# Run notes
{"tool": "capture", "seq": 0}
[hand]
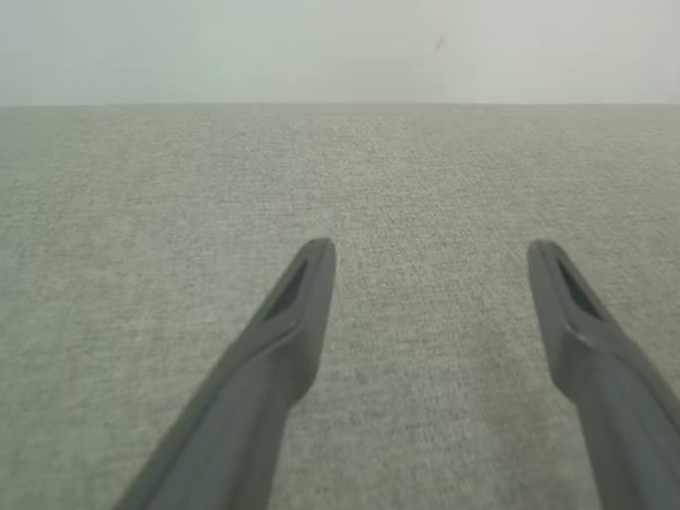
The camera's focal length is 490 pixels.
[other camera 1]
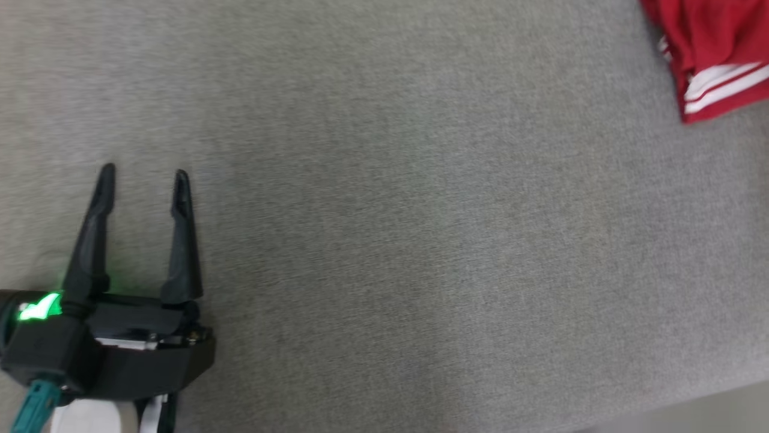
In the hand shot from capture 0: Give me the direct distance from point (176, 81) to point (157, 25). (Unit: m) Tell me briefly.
Roughly 0.05 metres.
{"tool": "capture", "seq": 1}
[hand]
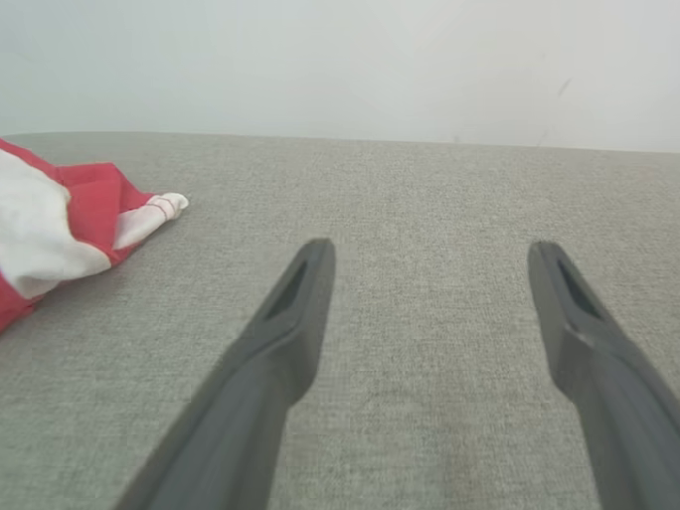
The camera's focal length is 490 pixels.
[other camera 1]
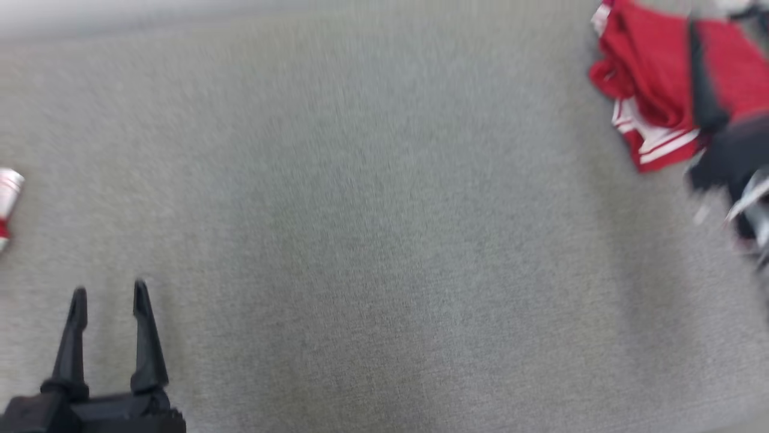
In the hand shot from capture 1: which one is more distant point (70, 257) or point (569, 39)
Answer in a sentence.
The more distant is point (569, 39).
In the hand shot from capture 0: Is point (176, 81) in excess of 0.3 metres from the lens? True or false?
true
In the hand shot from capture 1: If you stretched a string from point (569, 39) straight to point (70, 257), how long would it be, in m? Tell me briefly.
About 0.51 metres, straight-line.
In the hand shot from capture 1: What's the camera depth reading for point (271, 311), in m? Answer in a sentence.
The camera is 0.09 metres from point (271, 311).
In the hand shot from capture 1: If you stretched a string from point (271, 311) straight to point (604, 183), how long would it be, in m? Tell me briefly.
About 0.30 metres, straight-line.
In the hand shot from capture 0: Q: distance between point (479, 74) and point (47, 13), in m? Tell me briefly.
About 0.38 metres.
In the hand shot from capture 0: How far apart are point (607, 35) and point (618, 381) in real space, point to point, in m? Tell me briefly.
Roughly 0.54 metres.
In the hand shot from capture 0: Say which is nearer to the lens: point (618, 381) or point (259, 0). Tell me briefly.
Going with point (618, 381).
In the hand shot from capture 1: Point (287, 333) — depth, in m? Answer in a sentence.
Its depth is about 0.09 metres.
